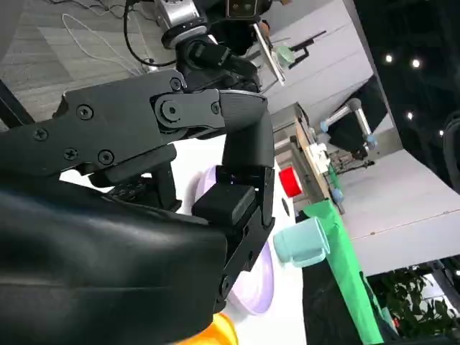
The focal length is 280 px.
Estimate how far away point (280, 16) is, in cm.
287.2
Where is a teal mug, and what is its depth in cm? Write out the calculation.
Pixel: (302, 244)
Endpoints: (293, 225), (309, 265)
Apparent span = √((309 - 293)² + (265 - 225)²) = 43 px
Real span ≈ 8.6 cm
Depth = focal length × real span / apparent span = 280 × 8.6 / 43 = 56.0 cm
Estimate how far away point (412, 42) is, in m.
3.313
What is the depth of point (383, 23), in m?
3.284
